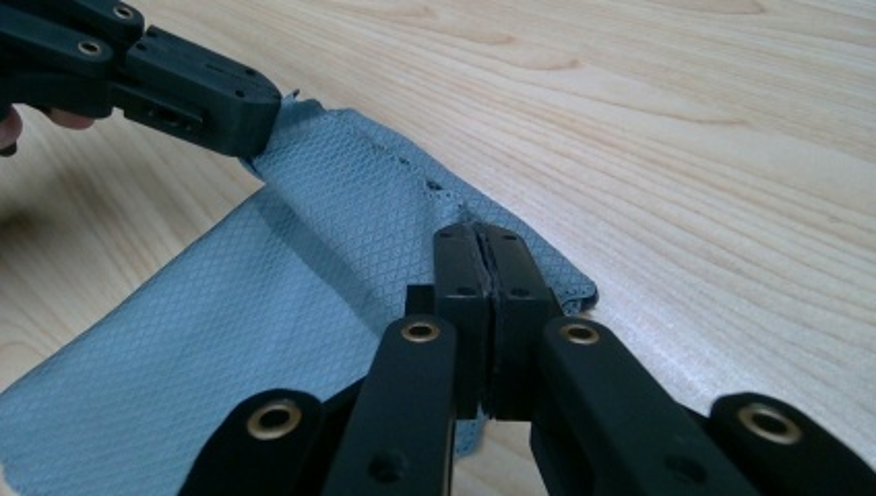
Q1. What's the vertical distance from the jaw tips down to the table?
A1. 1.1 in

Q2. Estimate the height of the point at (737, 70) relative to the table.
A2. 0.0 in

